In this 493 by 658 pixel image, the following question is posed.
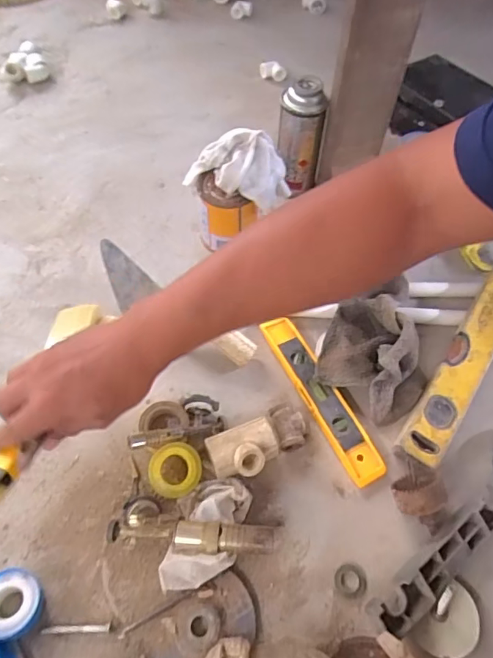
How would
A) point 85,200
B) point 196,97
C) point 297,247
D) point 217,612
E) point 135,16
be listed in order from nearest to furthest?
point 297,247 → point 217,612 → point 85,200 → point 196,97 → point 135,16

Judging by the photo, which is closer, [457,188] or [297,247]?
[457,188]

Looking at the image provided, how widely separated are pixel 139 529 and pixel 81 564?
0.08m

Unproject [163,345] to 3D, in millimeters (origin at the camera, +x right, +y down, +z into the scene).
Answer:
(-64, 11, 377)

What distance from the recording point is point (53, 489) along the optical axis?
0.53m

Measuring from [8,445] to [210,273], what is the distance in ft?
0.70

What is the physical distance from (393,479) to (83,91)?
91.9 centimetres

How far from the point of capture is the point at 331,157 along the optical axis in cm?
67.5

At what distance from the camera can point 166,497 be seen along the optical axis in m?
0.50

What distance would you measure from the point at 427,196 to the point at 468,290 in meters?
0.40

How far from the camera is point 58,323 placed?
1.702 ft

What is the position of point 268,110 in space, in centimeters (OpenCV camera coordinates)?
(4.2, -41.9, 88.4)

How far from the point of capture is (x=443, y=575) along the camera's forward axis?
1.537 ft

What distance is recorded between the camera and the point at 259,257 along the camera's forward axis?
1.156 feet

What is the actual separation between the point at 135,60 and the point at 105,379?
911mm

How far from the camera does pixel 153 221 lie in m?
0.73

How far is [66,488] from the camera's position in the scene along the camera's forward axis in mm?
524

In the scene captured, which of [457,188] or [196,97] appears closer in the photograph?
[457,188]

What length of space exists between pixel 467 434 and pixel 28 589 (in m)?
0.48

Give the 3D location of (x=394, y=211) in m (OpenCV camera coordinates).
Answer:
(0.102, -0.080, 0.318)

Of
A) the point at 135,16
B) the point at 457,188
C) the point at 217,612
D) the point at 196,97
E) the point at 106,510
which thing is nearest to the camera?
the point at 457,188

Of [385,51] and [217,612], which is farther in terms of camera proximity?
[385,51]

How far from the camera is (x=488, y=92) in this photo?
79.4 cm
